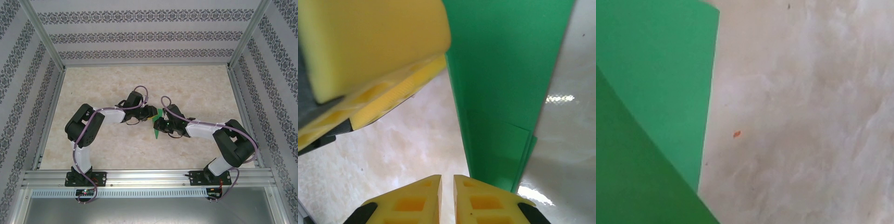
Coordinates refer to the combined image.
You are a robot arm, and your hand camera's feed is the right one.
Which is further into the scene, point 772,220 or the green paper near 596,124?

point 772,220

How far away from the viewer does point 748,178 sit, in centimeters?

17.1

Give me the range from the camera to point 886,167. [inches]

12.4

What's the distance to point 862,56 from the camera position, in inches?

9.7

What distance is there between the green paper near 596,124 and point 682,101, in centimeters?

5.2

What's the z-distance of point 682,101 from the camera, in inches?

5.2

